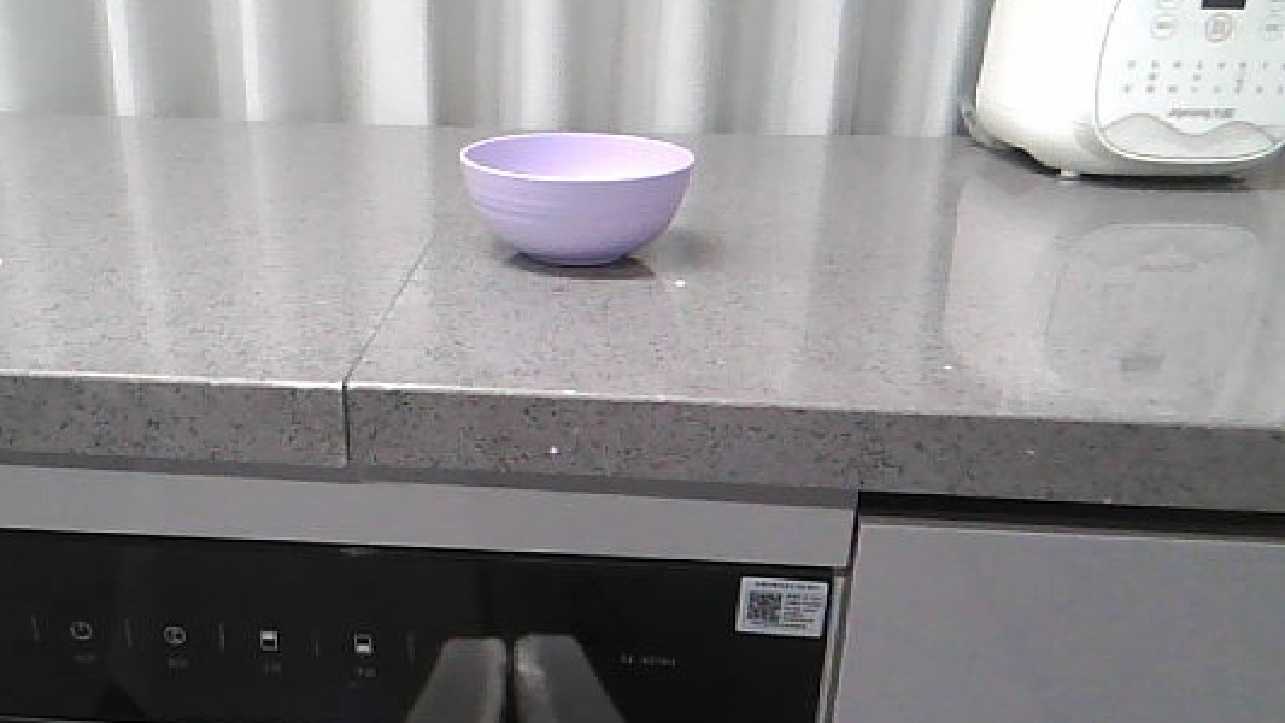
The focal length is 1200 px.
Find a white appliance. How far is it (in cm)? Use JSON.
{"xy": [1136, 20], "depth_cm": 81.8}
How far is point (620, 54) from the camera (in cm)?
109.4
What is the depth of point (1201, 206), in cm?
82.7
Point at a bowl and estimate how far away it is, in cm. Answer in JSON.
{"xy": [574, 198], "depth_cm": 63.2}
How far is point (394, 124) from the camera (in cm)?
111.8
